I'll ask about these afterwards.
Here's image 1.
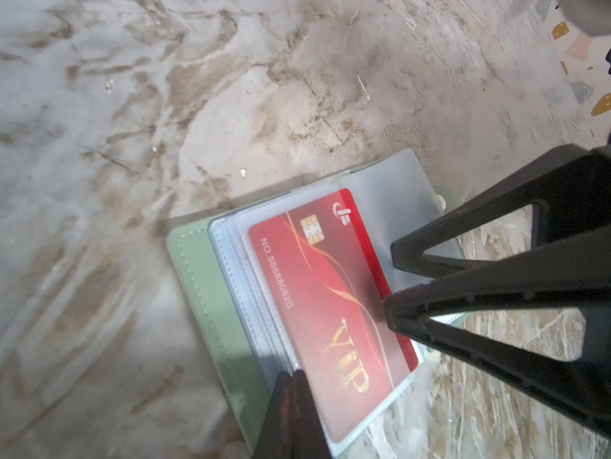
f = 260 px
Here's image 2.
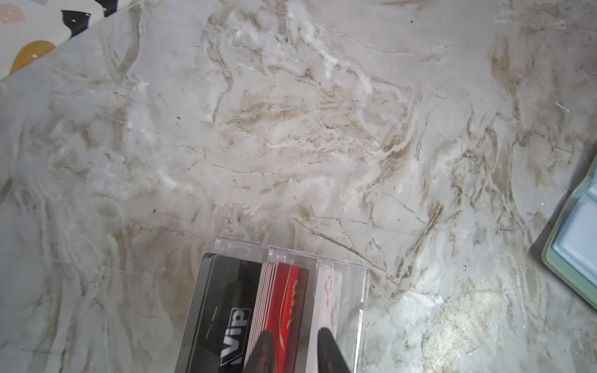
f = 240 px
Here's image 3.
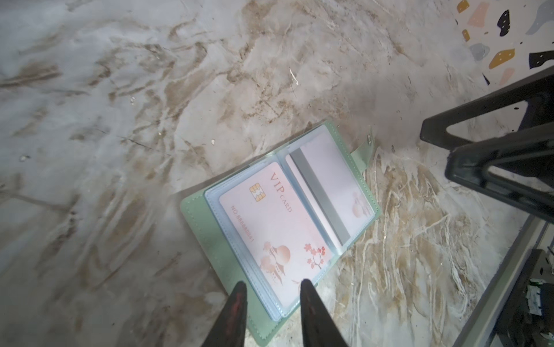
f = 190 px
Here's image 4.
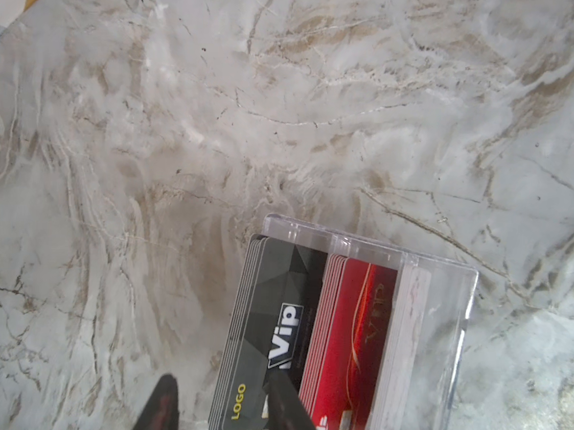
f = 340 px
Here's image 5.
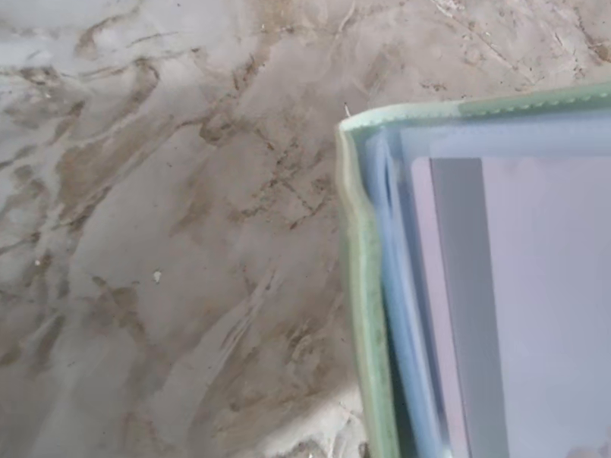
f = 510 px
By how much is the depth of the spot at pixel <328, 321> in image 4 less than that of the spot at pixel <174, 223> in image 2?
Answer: 0.05 m
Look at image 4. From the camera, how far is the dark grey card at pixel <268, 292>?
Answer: 0.16 m
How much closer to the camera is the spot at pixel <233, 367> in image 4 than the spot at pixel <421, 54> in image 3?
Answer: 0.17 m
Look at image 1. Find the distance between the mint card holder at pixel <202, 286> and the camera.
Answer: 0.09 m
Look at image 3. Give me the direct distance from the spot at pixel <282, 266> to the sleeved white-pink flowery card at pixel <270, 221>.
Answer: 0.03 m
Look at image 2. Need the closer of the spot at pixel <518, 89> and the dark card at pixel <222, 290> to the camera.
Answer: the dark card at pixel <222, 290>
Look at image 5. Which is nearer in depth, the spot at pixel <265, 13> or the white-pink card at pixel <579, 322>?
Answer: the white-pink card at pixel <579, 322>
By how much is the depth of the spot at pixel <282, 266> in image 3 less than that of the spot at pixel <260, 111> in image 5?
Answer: 0.09 m
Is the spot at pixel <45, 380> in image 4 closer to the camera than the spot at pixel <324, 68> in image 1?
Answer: no
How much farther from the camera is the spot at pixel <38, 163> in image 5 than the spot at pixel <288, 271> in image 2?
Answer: 0.04 m
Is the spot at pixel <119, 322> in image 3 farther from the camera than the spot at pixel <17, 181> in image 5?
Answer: no
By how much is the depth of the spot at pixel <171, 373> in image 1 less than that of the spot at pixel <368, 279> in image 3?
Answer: 0.10 m
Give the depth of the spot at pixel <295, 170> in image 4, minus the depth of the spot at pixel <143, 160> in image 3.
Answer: 0.10 m
